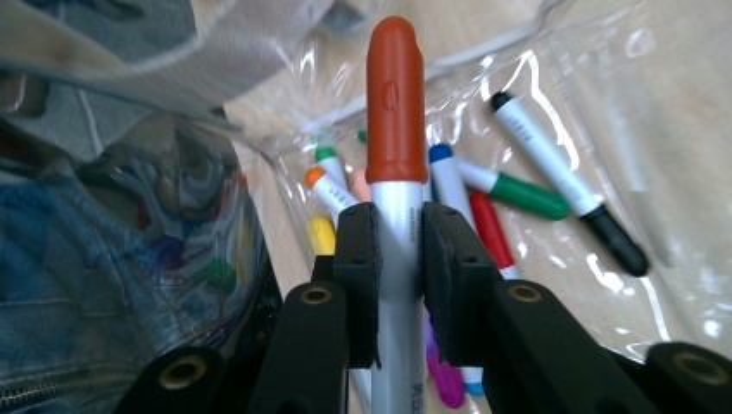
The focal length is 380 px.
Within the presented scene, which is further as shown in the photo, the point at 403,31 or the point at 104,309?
the point at 104,309

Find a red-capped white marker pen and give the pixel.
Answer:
(394, 130)

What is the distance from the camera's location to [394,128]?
0.11m

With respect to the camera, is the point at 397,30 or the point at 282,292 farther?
the point at 282,292

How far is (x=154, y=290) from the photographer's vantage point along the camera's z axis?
28.4cm

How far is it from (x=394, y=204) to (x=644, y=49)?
0.762 ft

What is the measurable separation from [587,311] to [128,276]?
1.051 ft

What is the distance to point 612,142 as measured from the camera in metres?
0.23

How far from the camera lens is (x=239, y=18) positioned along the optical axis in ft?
0.29

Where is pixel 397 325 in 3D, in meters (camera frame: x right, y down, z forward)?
(0.009, 0.032, 0.101)

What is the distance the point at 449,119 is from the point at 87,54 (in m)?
0.20

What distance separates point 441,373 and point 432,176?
4.53 inches

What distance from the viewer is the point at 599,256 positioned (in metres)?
0.23

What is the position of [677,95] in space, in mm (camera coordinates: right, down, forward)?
(192, -68, 229)

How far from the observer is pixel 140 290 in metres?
0.28

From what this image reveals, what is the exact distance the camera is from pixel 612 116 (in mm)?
232

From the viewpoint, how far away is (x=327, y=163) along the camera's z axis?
240mm

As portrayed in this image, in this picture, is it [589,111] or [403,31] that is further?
[589,111]
